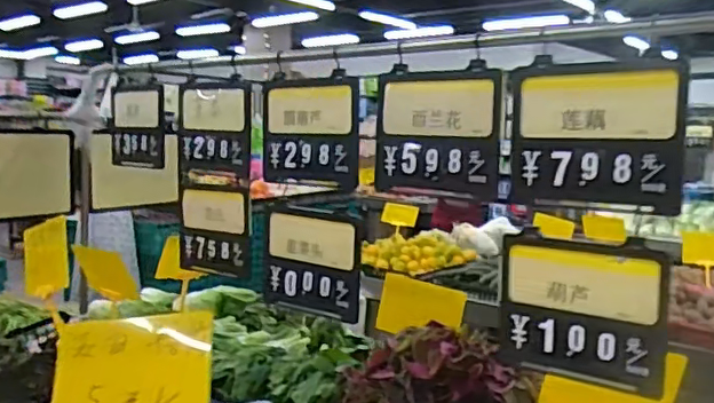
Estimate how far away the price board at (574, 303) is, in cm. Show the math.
Opposite edges: (499, 313), (668, 313)
Physical size ≈ 22.2 cm
Size in pixels = 668 − 499 = 169 px
Focal length ≈ 660 px
Depth = focal length × physical size / size in pixels = 660 × 22.2 / 169 = 86.7 cm
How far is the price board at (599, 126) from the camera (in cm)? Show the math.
Opposite edges: (511, 136), (685, 136)
Physical size ≈ 22.6 cm
Size in pixels = 685 − 511 = 174 px
Depth = focal length × physical size / size in pixels = 660 × 22.6 / 174 = 85.7 cm
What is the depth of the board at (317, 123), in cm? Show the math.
Opposite edges: (343, 69), (343, 190)
Physical size ≈ 21.6 cm
Size in pixels = 190 − 69 = 121 px
Depth = focal length × physical size / size in pixels = 660 × 21.6 / 121 = 117.8 cm
